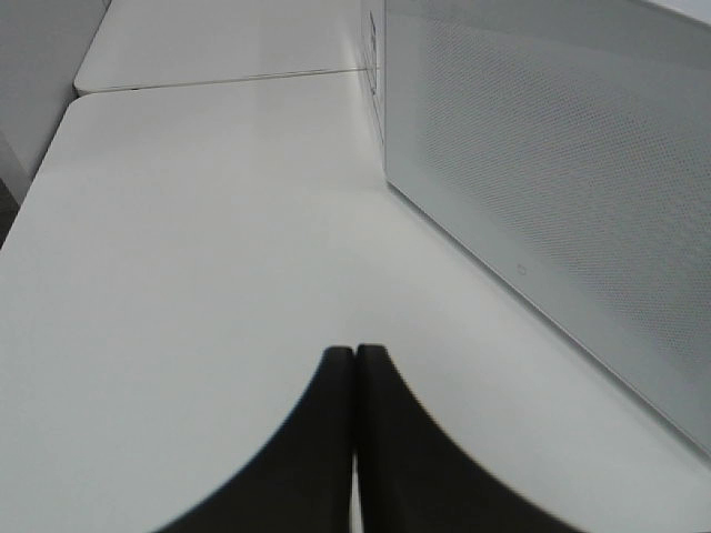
1. depth of the surface at (551, 86)
(A) 22.4 in
(B) 11.5 in
B
2. Who's farther from the camera here, the surface at (44, 97) or the surface at (250, 341)?
(A) the surface at (44, 97)
(B) the surface at (250, 341)
A
3. What's the distance to the surface at (707, 481) from the camera position?
(A) 12.2 in
(B) 6.3 in
(C) 3.3 in
A
